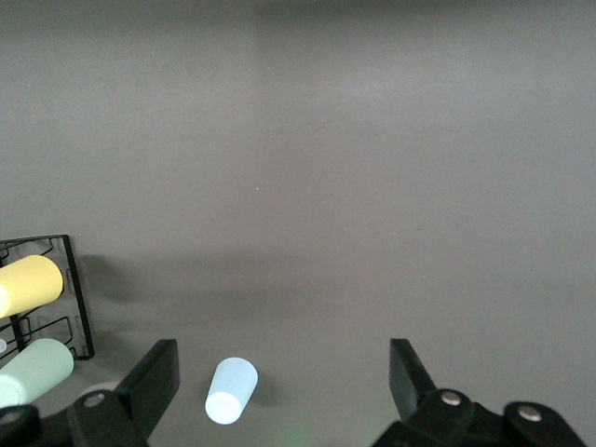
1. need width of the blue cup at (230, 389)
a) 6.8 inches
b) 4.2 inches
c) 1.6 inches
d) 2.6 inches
d
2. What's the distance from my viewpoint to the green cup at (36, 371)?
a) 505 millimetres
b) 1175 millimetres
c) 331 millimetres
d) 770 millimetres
a
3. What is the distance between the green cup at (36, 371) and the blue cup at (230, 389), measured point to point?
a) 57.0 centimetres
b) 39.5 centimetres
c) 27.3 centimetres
c
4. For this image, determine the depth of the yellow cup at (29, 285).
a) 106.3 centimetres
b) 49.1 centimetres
b
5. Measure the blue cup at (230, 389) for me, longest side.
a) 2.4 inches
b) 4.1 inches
b
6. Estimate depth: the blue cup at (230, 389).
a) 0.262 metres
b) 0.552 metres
b
